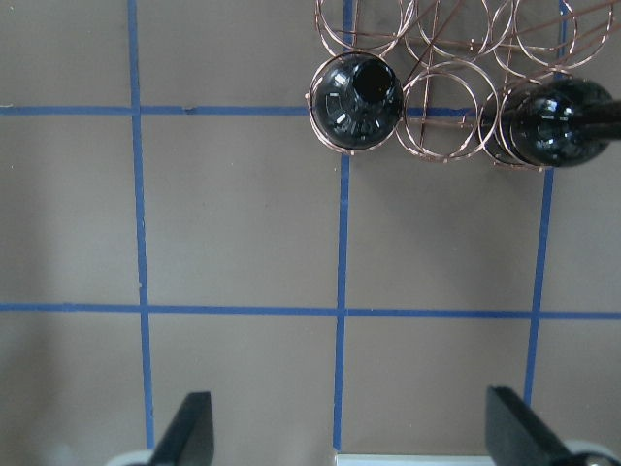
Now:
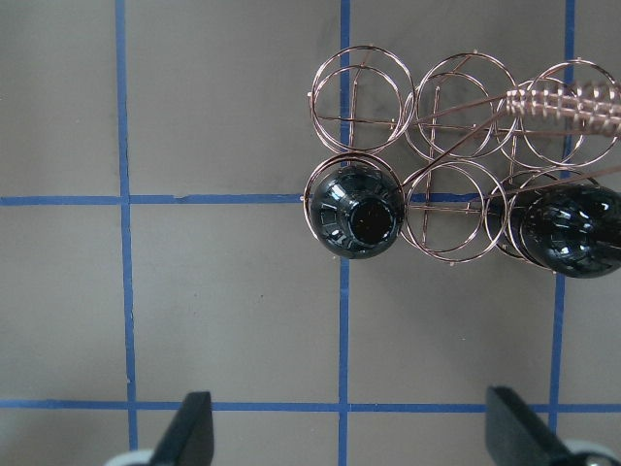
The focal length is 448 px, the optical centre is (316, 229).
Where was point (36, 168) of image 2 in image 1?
[49, 79]
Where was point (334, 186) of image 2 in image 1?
[336, 75]
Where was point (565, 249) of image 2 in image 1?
[550, 140]
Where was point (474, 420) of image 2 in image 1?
[462, 326]
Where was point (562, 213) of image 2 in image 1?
[548, 102]
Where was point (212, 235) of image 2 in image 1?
[219, 146]
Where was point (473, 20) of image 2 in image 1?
out of view
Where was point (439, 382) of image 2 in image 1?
[430, 289]
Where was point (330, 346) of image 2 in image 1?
[330, 253]
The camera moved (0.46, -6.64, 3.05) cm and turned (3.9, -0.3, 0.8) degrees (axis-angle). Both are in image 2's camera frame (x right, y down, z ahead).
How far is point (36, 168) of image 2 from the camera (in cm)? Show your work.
In image 1: (49, 79)
Lens distortion: small
Without the rotation = (49, 79) rotated by (-3.9, 0.3, -0.8) degrees = (56, 116)
Disparity in y = 116 - 168 = -52 px
Pixels from centre = 116 - 229 = -113 px
Depth = (focal length × move down - pixels from centre × move ahead) / disparity = (448 × (-6.64) - (-113) × 3.05) / (-52) = (-2974.72 - (-344.65)) / (-52) = -2630.07 / (-52) = 50.6 cm
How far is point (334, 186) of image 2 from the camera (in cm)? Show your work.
In image 1: (336, 75)
Lens distortion: small
Without the rotation = (336, 75) rotated by (-3.9, 0.3, -0.8) degrees = (336, 108)
Disparity in y = 108 - 186 = -78 px
Pixels from centre = 108 - 229 = -121 px
Depth = (focal length × move down - pixels from centre × move ahead) / disparity = (448 × (-6.64) - (-121) × 3.05) / (-78) = (-2974.72 - (-369.05)) / (-78) = -2605.67 / (-78) = 33.4 cm
